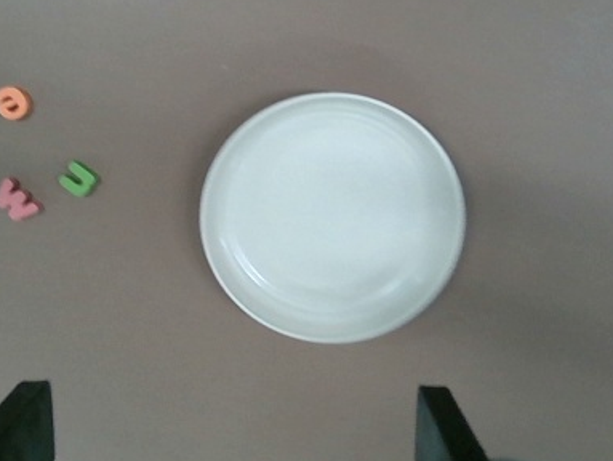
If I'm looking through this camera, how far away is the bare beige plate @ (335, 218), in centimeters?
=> 49.1
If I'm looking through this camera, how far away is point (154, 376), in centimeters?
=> 54.8
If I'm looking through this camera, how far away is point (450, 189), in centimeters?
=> 46.5
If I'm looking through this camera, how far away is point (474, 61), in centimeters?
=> 45.6
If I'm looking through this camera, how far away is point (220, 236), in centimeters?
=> 48.9
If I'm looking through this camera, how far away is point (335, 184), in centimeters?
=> 48.2
